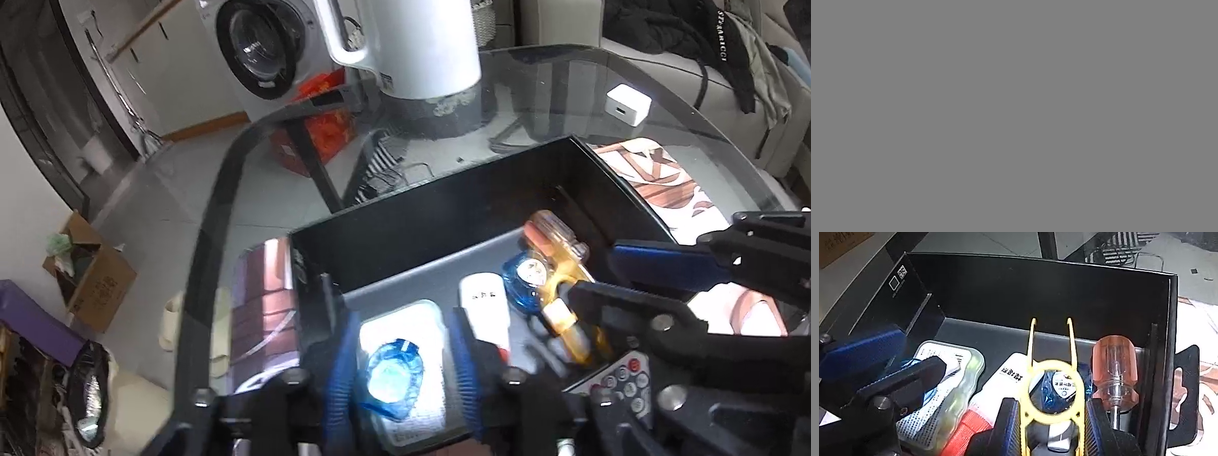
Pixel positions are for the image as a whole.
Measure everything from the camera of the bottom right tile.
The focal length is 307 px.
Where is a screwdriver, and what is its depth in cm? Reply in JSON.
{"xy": [1114, 373], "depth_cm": 17.2}
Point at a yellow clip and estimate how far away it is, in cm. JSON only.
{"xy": [1049, 386], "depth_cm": 17.7}
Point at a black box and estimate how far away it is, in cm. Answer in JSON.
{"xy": [1037, 282], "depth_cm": 17.5}
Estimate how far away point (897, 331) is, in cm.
15.5
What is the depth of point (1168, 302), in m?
0.14
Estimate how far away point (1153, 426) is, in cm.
12.0
